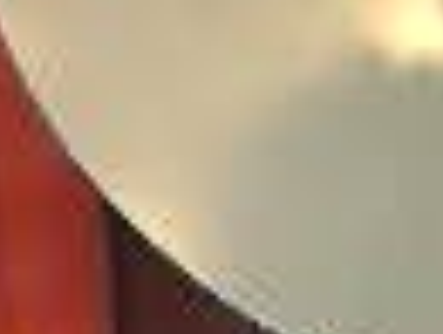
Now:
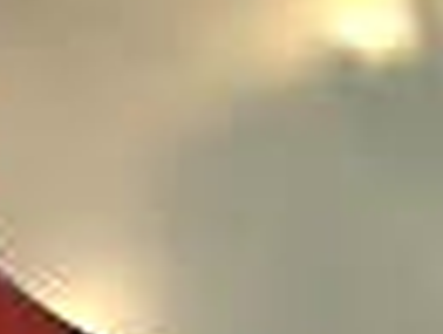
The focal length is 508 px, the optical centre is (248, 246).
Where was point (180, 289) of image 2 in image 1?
[269, 235]
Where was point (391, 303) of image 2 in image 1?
out of view
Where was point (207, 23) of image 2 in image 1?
out of view
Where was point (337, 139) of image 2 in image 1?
out of view
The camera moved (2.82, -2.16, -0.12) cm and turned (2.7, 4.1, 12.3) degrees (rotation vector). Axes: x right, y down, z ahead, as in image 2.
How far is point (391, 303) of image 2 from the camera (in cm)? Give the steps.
Match in image 1: out of view, so can't triangulate
Estimated depth ≈ 28.4 cm
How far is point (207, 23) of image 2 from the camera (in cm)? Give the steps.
Match in image 1: out of view, so can't triangulate
Estimated depth ≈ 26.7 cm
